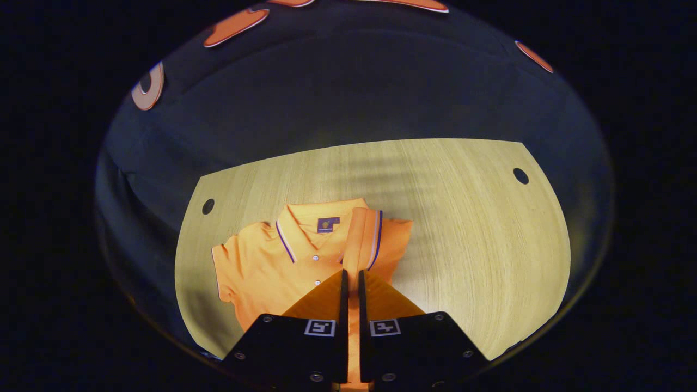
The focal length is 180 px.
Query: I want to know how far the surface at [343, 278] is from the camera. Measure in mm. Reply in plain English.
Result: Approximately 129 mm.
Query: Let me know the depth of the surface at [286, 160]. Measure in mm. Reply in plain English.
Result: The surface at [286, 160] sits about 418 mm away.
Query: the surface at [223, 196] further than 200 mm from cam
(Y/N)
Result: Y.
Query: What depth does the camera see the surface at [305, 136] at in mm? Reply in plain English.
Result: It's 361 mm away.
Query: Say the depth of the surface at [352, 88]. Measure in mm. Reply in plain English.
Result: I'd estimate 239 mm.
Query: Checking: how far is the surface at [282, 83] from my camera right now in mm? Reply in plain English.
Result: Looks like 213 mm.
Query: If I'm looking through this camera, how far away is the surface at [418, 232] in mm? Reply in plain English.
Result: Around 276 mm.
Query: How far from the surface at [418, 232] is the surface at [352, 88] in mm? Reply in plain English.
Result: Approximately 301 mm.
